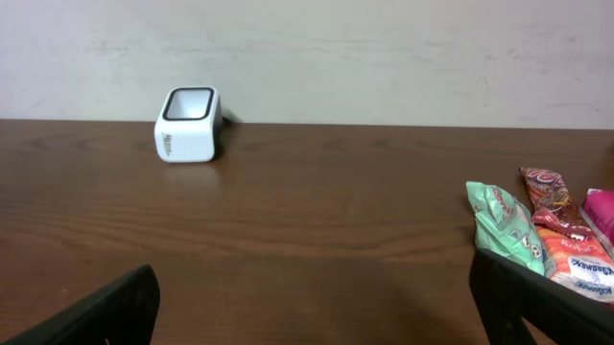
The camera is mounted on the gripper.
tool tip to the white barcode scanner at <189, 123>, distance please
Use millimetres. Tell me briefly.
Around 411mm, I'd say.

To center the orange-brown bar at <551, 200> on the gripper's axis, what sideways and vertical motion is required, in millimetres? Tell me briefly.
It's 271mm right and 100mm down.

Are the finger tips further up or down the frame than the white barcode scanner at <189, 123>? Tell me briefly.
In the frame, the finger tips appear further down.

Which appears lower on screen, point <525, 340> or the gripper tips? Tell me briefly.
In the picture, point <525, 340> appears lower than the gripper tips.

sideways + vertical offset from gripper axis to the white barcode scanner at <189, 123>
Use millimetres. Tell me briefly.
It's 171mm left and 53mm down in the gripper's frame.

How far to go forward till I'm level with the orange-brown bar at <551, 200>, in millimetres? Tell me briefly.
About 226mm, forward only.

